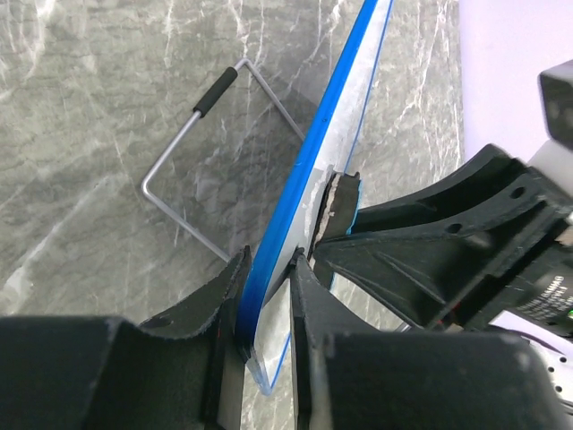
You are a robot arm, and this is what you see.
How much distance separates the camera from the spot at (53,47)? Tell me briefly.
I'd estimate 20.7 cm.
I need to know which of the spot at (322,216) and the spot at (383,63) is farther from the camera. Tell me briefly.
I'd go with the spot at (383,63).
Estimate depth: the spot at (35,16). Tell me briefly.
Maybe 20.0 cm.
Pick the farther one: the spot at (175,279) or the spot at (390,211). Tell me briefly.
The spot at (175,279) is farther.
What's the depth of the spot at (478,124) in this frame? Tell me briefly.
Looks like 67.2 cm.
